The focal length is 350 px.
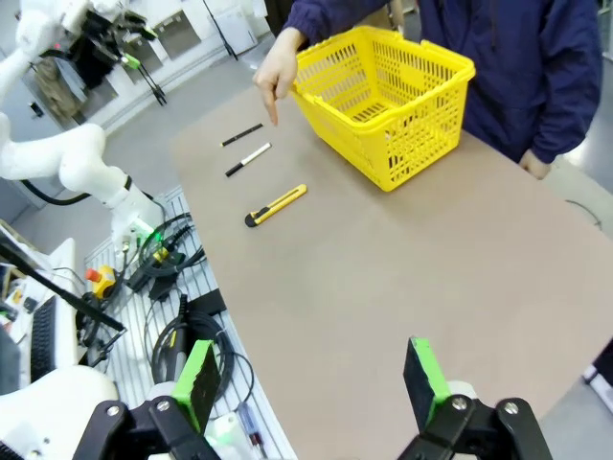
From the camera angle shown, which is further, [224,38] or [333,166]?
[224,38]

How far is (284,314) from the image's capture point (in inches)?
22.13

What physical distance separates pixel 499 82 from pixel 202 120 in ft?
2.965

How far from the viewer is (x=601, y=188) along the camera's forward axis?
136.6 cm

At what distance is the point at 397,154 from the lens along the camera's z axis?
0.550 m

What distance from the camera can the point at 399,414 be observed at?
412mm

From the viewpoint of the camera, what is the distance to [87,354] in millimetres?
864

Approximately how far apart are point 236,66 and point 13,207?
139.11 inches

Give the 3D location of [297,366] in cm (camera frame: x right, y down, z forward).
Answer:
(-1.3, 19.2, 50.3)

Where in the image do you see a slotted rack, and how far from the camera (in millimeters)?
(199, 280), 871 millimeters

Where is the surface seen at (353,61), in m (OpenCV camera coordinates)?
(0.112, -0.414, 0.735)

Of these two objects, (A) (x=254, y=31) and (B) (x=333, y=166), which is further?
(A) (x=254, y=31)

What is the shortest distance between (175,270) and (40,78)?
3.712m

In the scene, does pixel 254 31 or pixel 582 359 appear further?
pixel 254 31

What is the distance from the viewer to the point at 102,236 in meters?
2.562

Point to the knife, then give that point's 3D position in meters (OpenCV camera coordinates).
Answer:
(275, 203), at (-0.062, -0.073, 0.706)

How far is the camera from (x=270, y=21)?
204.0 centimetres

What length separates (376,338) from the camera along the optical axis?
48.7cm

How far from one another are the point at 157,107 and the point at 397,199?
401.3 cm
